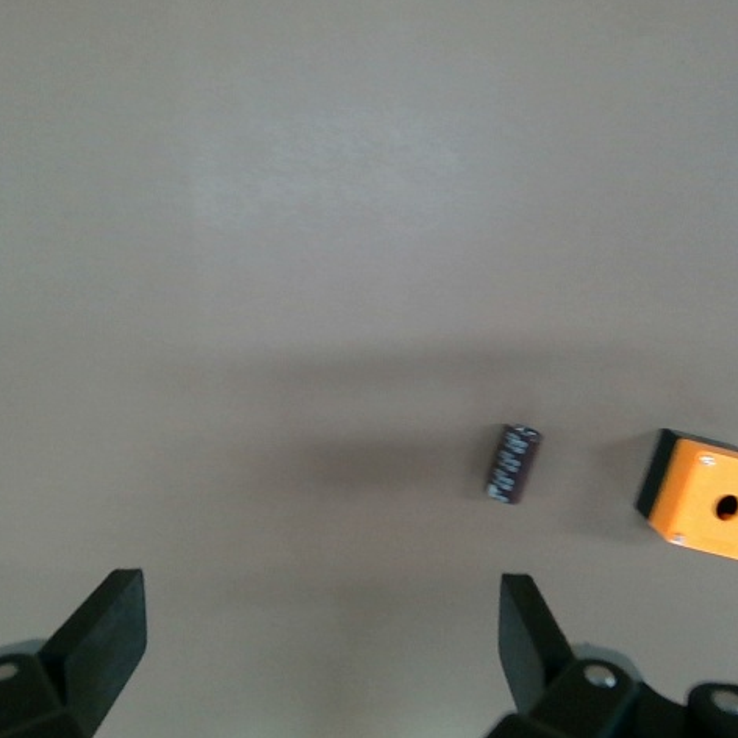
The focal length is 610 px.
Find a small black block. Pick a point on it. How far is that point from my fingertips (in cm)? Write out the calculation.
Where the fingertips would meet: pixel (328, 588), depth ≈ 16.4 cm
Small black block: pixel (513, 462), depth ≈ 48.9 cm
Ahead = object depth − fingertip depth = 48.9 − 16.4 = 32.5 cm
Right of the fingertips ≈ 12.8 cm
Down from the fingertips ≈ 1.6 cm
Straight-line distance = √(ahead² + right² + down²) = √(32.5² + 12.8² + 1.6²) = 35.0 cm
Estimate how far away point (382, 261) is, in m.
0.484
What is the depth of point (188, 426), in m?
0.512
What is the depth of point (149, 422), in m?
0.512
